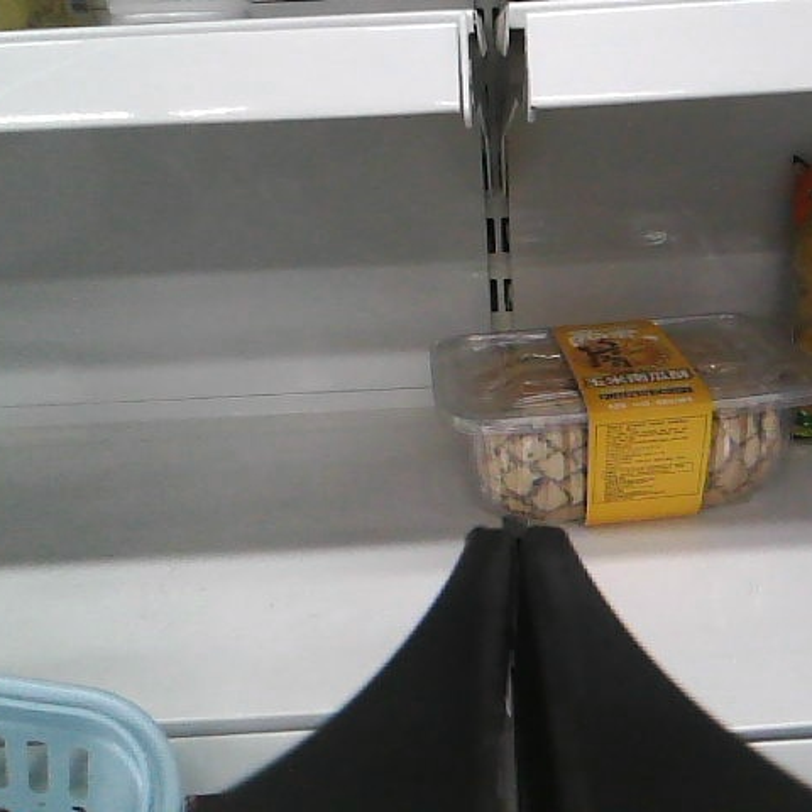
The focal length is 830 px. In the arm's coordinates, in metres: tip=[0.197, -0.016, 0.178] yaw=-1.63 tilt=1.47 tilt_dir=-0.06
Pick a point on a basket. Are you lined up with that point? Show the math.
Basket: at (66, 748)
Going straight down, the gripper lands: below the picture
Error right in the picture: about -0.186 m
Error up in the picture: about 0.141 m
Picture right, in the arm's axes = (cos(yaw), sin(yaw)) = (cos(-1.63), sin(-1.63)) = (-0.059, -0.998)
Picture up, in the arm's axes = (-sin(yaw), cos(yaw)) = (0.998, -0.059)
Move = error right * picture right + error up * picture up = -0.186 * (-0.059, -0.998) + 0.141 * (0.998, -0.059) = (0.152, 0.177) m
Goal = tip + move = (0.197, -0.016) + (0.152, 0.177) = (0.349, 0.161) m
Distance to move = sqrt(0.152^2 + 0.177^2) = 0.233 m
Lined up (within 0.02 m)? 0.233 >= 0.02, so no
